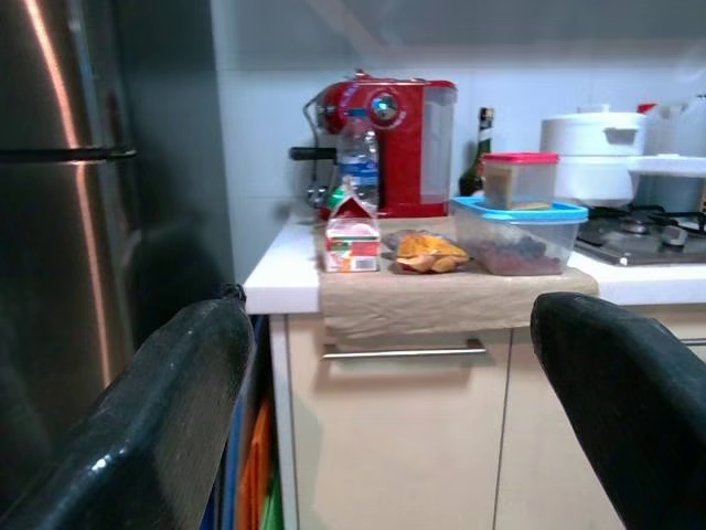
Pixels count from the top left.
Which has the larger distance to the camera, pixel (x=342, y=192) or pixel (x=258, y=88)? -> pixel (x=258, y=88)
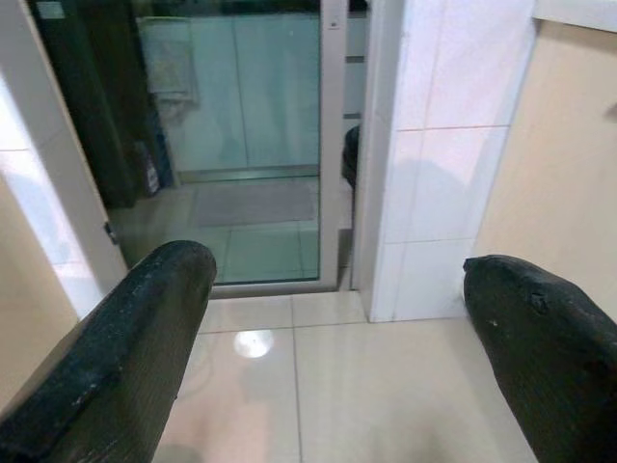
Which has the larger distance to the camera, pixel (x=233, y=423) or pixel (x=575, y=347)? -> pixel (x=233, y=423)
